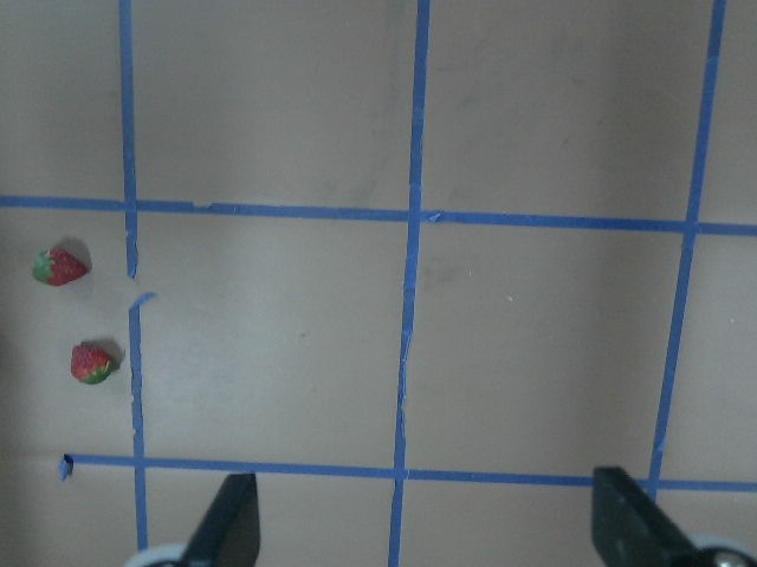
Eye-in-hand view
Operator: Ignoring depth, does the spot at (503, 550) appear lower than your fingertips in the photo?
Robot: Yes.
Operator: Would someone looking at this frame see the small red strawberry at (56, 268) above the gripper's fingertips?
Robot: Yes.
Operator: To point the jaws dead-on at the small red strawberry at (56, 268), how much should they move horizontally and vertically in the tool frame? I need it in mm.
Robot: 285 millimetres left, 41 millimetres up.
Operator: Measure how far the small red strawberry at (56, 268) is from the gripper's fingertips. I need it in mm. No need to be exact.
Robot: Approximately 414 millimetres.
